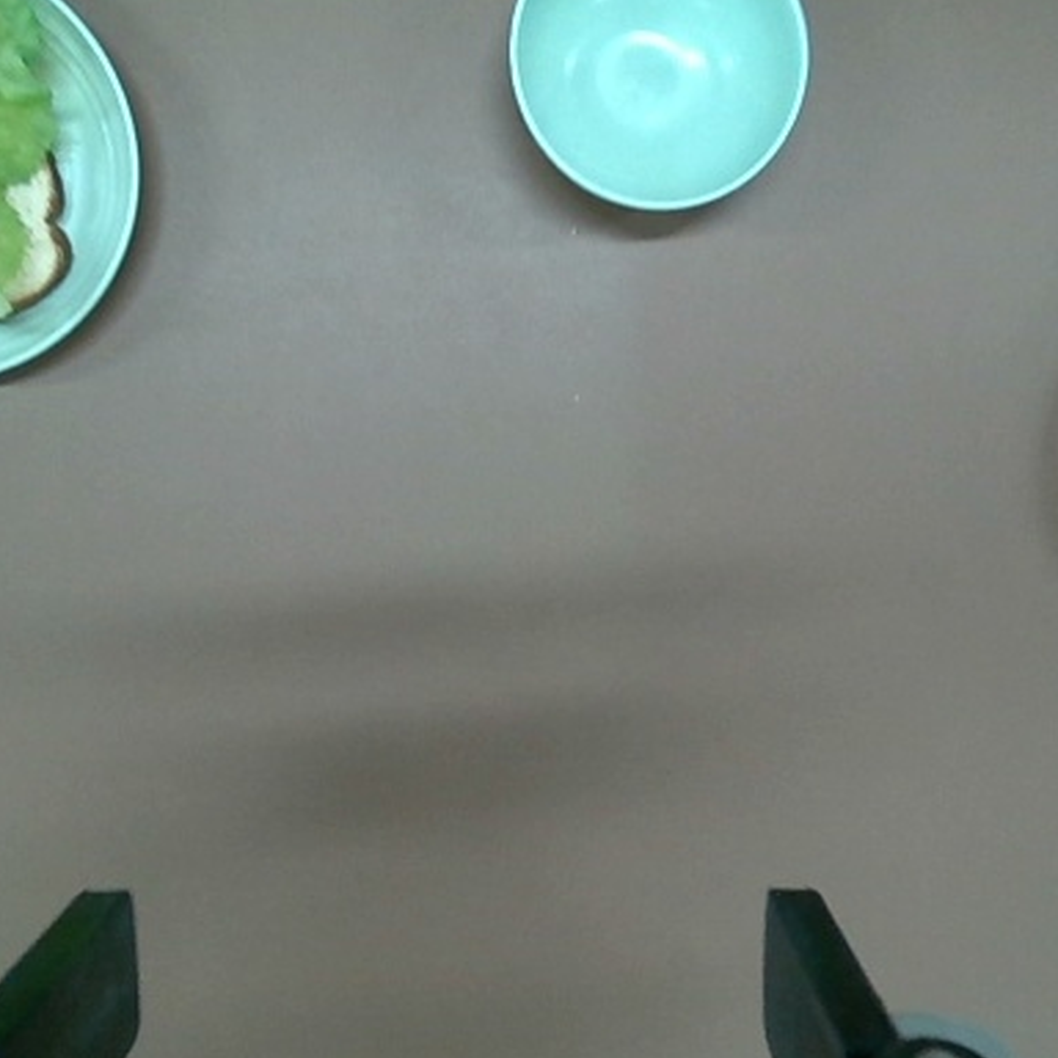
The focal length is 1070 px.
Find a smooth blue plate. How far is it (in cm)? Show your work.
Location: (662, 56)
Edge pixels: (511, 52), (808, 52)
Apparent size = 808 − 511 = 297 px
Actual size ≈ 13.4 cm
Depth = focal length × actual size ÷ apparent size = 1070 × 13.4 ÷ 297 = 48.3 cm
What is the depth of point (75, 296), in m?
0.51
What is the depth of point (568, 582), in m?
0.55
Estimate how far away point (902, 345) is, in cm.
54.9
